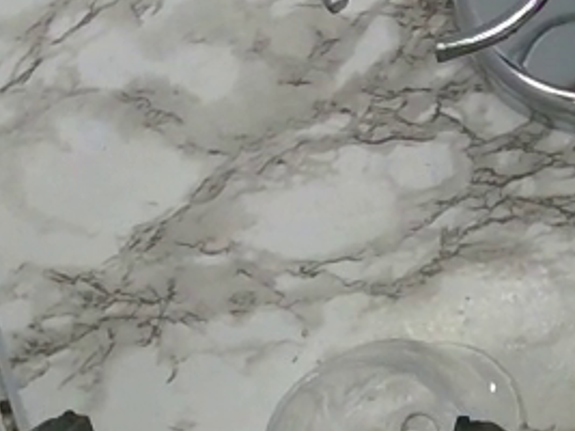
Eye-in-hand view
Q1. how far away is the point at [65, 354] from the point at [95, 173]
[A] 5 centimeters
[B] 10 centimeters
[C] 2 centimeters
A1. [B] 10 centimeters

Q2. Where along the depth axis is the point at [556, 74], counting from the camera?
[A] 390 centimeters
[B] 82 centimeters
[C] 179 centimeters
[D] 38 centimeters
A2. [D] 38 centimeters

Q3. What's the distance to the point at [466, 160] from the camera position?
[A] 40 centimeters
[B] 28 centimeters
[C] 14 centimeters
[D] 20 centimeters
A3. [A] 40 centimeters

Q4. How far is the point at [509, 63] to the point at [390, 248]?
[A] 18 centimeters
[B] 10 centimeters
A4. [B] 10 centimeters

Q5. How far off is the point at [95, 173] from whoever took this picture?
[A] 31 centimeters
[B] 46 centimeters
A5. [B] 46 centimeters

